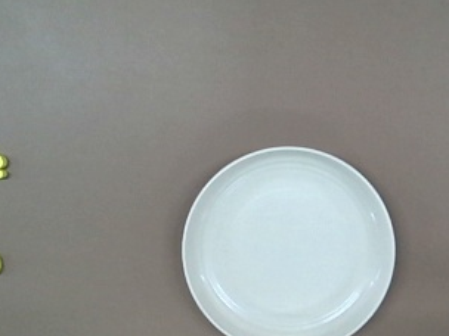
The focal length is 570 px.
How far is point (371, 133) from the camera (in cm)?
54.1
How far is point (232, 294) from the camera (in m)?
0.556
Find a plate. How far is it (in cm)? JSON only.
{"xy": [288, 239], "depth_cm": 54.9}
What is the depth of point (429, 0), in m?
0.524
